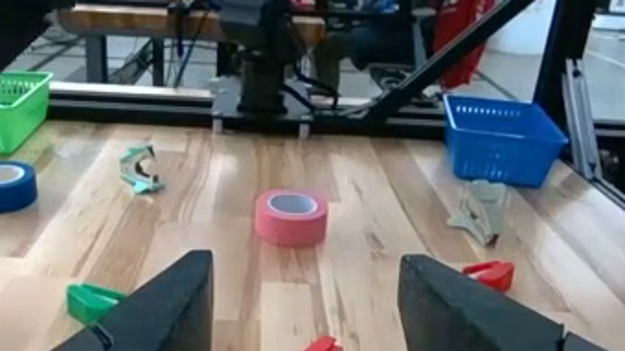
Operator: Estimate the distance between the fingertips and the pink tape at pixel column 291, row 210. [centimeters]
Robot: 40.1
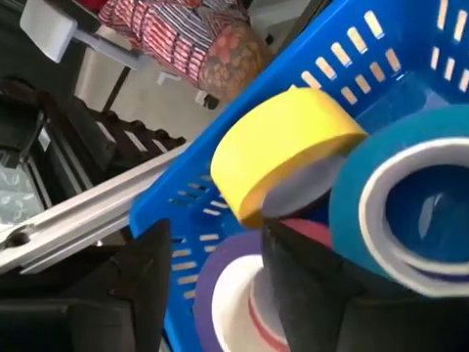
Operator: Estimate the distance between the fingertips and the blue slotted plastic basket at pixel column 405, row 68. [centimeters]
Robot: 12.3
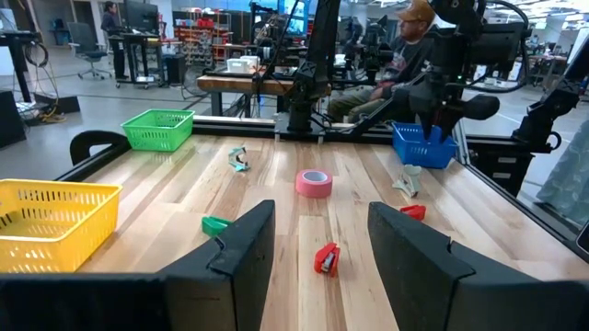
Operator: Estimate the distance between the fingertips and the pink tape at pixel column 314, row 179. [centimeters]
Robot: 40.3
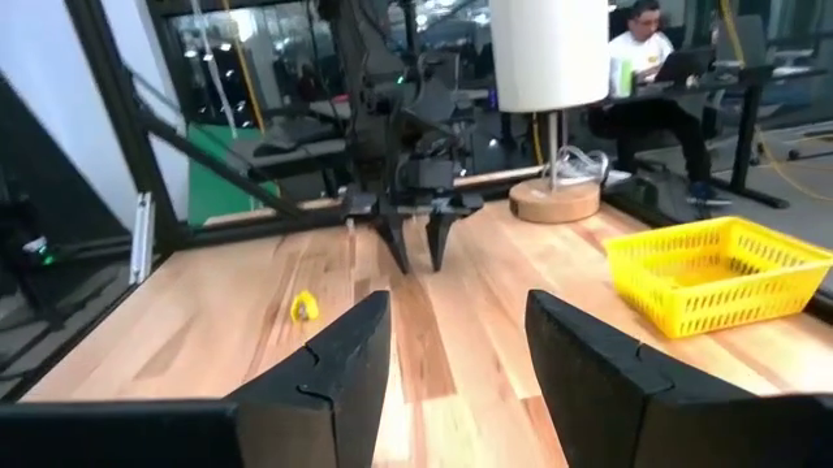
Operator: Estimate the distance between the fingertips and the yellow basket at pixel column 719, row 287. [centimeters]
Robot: 32.1
